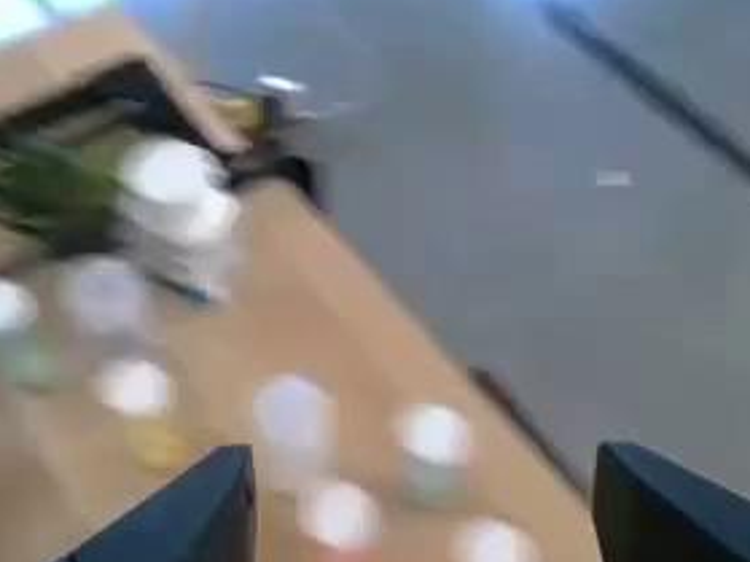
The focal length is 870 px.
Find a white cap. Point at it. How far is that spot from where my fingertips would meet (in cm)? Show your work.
Where the fingertips would meet: pixel (440, 480), depth ≈ 10.9 cm
White cap: pixel (431, 426), depth ≈ 36.5 cm
Forward = object depth - fingertip depth = 36.5 - 10.9 = 25.6 cm
Right of the fingertips ≈ 2.1 cm
Down from the fingertips ≈ 2.1 cm
Distance = √(forward² + right² + down²) = √(25.6² + 2.1² + 2.1²) = 25.8 cm
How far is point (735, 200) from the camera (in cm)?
187.2
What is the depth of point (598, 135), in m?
1.972
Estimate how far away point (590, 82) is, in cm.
207.1
